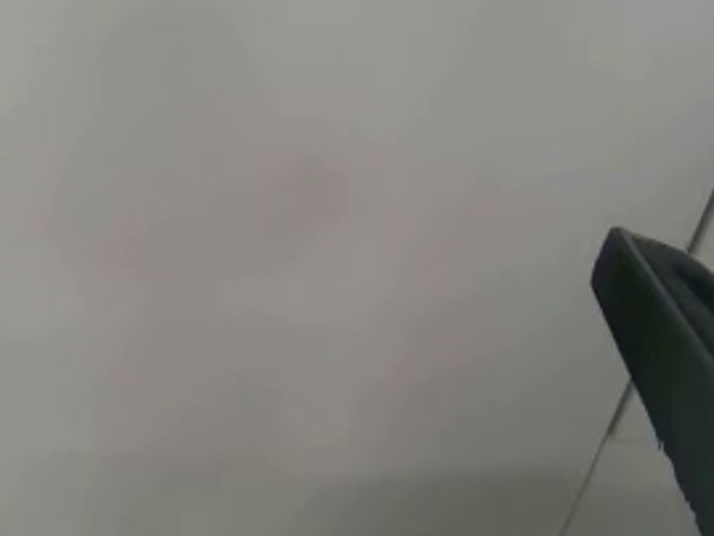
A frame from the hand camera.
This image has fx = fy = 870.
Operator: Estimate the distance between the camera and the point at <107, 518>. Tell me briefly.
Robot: About 53.7 cm.
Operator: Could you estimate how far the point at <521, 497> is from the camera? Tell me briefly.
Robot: 58.0 cm from the camera.
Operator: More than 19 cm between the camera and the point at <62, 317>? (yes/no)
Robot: Yes
